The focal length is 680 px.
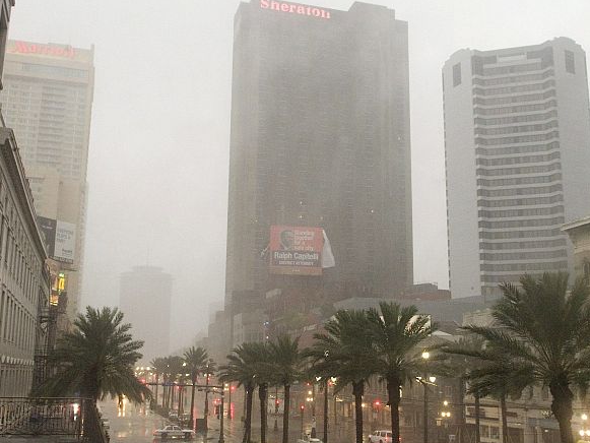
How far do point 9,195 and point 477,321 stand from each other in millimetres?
46001

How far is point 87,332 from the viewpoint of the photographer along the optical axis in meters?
42.9

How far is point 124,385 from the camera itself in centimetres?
4213

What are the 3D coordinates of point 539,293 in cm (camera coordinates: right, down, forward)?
(859, 251, 2384)

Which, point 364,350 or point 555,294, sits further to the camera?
point 364,350

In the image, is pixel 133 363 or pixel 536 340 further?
pixel 133 363

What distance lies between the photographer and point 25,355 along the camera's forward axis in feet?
221

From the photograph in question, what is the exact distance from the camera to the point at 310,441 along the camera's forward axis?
54350 mm

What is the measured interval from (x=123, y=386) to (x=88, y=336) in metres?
3.83

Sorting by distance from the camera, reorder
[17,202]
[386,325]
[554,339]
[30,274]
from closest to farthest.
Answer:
[554,339]
[386,325]
[17,202]
[30,274]

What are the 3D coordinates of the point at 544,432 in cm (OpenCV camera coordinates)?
(2119, 1787, 5741)

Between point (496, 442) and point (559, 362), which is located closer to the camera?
point (559, 362)

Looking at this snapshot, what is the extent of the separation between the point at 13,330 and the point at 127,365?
16646 millimetres

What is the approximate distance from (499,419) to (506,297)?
140ft

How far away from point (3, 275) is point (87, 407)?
2920 cm

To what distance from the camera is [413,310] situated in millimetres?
30918

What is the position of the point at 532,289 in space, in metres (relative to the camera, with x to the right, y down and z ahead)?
(8.40, 2.39, 24.01)

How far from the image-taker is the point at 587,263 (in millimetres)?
56070

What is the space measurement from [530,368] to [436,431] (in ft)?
172

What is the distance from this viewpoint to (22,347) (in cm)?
6417

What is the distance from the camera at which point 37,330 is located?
80307 mm

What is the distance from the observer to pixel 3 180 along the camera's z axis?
44.6 meters

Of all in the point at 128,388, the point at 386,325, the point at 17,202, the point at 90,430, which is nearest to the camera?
the point at 90,430
